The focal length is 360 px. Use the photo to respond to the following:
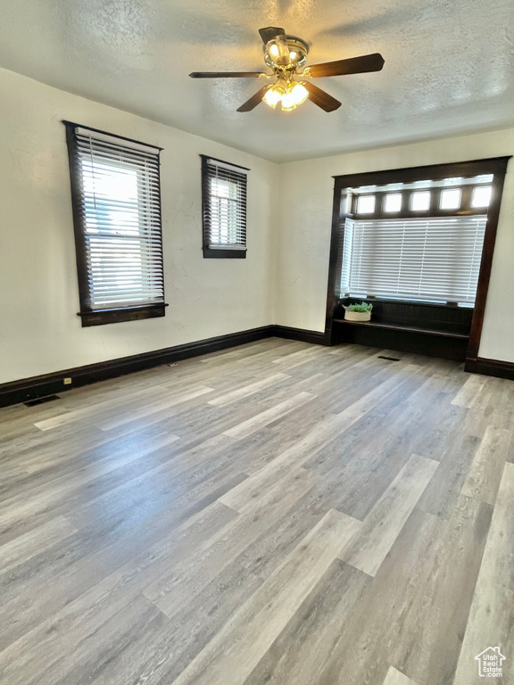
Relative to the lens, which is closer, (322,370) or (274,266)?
(322,370)

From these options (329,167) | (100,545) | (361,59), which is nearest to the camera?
(100,545)

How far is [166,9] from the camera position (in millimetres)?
2096

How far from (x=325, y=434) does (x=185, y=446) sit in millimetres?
1056

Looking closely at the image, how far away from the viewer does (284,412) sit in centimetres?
318

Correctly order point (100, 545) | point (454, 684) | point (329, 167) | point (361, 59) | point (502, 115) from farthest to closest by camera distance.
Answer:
point (329, 167)
point (502, 115)
point (361, 59)
point (100, 545)
point (454, 684)

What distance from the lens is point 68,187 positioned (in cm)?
336

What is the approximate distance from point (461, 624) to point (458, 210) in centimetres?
465

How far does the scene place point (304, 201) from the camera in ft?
18.3

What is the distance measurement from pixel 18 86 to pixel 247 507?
3.65 meters

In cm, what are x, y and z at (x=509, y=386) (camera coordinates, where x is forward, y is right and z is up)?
(397, 276, -48)

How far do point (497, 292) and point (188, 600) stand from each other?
4405 mm

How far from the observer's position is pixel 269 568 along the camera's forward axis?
5.24 feet

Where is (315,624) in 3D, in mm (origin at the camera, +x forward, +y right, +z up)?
(1355, 218, -1053)

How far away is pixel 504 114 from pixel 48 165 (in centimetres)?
429

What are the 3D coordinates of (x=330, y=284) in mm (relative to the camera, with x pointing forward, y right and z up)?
(5500, 1114, 871)

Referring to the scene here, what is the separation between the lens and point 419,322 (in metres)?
5.24

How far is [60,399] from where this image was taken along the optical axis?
339cm

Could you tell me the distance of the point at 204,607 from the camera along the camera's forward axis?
1.41 m

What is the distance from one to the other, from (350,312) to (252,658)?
4733 millimetres

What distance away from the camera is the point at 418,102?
3.26m

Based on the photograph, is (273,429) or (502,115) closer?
(273,429)

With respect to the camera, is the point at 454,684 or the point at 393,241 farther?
the point at 393,241
